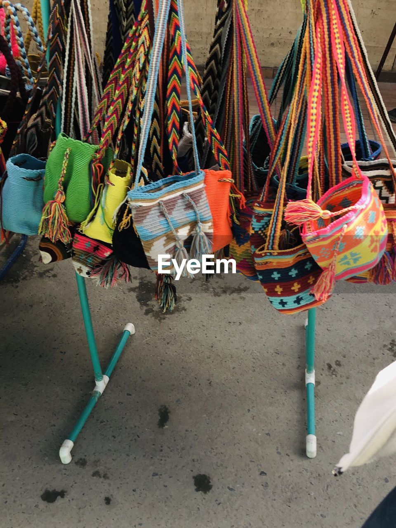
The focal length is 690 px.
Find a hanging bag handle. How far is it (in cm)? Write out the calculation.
Location: (283, 178)
Edge pixels: (269, 248), (307, 33)
Size in pixels = √((307 - 269)² + (248 - 33)²) = 218 px
Real size ≈ 49.2 cm
Depth = focal length × real size / size in pixels = 690 × 49.2 / 218 = 155.7 cm
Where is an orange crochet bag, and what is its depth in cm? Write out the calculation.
Location: (220, 206)
Edge pixels: (216, 171), (222, 247)
Size in pixels = √((222 - 216)² + (247 - 171)²) = 76 px
Real size ≈ 17.7 cm
Depth = focal length × real size / size in pixels = 690 × 17.7 / 76 = 160.7 cm
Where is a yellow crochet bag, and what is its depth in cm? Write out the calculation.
Location: (108, 203)
Edge pixels: (94, 239), (125, 161)
Size in pixels = √((125 - 94)² + (239 - 161)²) = 84 px
Real size ≈ 19.3 cm
Depth = focal length × real size / size in pixels = 690 × 19.3 / 84 = 158.5 cm
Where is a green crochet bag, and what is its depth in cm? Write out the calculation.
Location: (68, 185)
Edge pixels: (54, 240), (81, 141)
Size in pixels = √((81 - 54)² + (240 - 141)²) = 103 px
Real size ≈ 24.1 cm
Depth = focal length × real size / size in pixels = 690 × 24.1 / 103 = 161.4 cm
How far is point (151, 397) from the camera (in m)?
2.23
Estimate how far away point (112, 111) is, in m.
1.60
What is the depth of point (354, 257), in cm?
148.4
